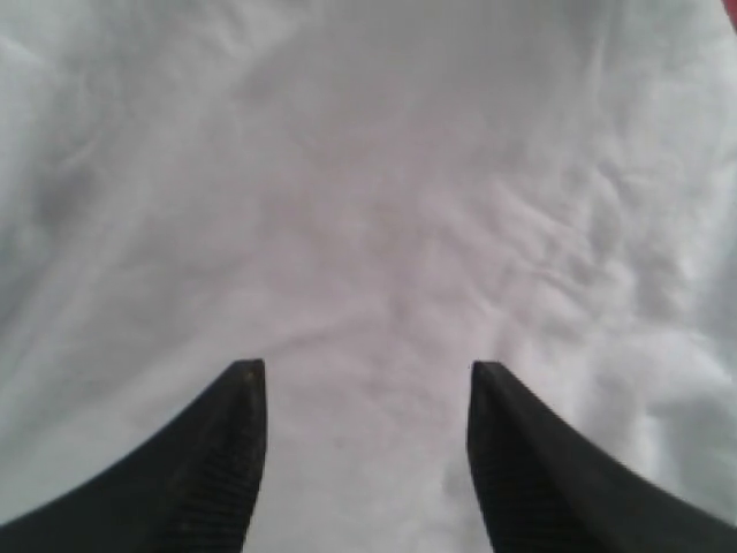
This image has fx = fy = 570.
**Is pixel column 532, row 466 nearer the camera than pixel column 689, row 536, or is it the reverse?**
pixel column 689, row 536

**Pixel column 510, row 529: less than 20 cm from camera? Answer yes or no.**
yes

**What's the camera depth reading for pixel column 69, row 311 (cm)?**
16.9 cm

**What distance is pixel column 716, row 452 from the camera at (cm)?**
22.8 cm

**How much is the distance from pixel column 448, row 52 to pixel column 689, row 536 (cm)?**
15.5 cm

